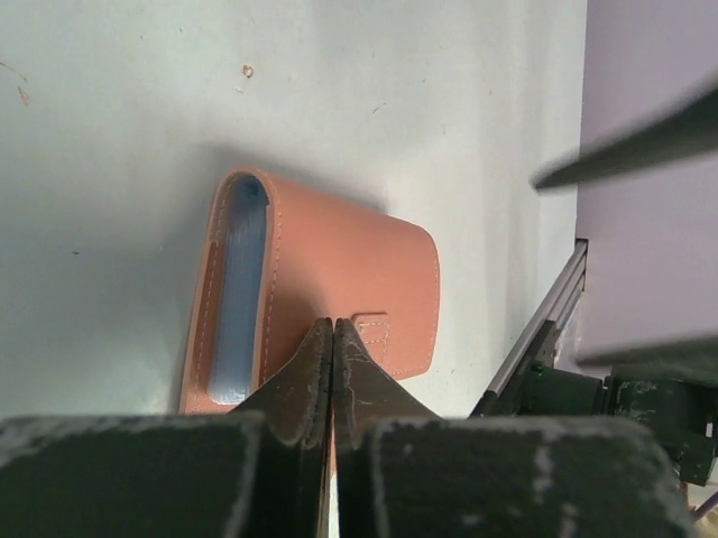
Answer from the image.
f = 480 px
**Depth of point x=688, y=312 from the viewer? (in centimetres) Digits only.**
65.4

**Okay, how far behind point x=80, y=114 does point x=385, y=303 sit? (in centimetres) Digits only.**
6.9

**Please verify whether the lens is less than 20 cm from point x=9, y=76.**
Yes.

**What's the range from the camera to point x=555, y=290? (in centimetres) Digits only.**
56.0

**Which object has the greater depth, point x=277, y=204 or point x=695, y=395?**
point x=695, y=395

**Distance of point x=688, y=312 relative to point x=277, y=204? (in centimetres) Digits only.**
69.9

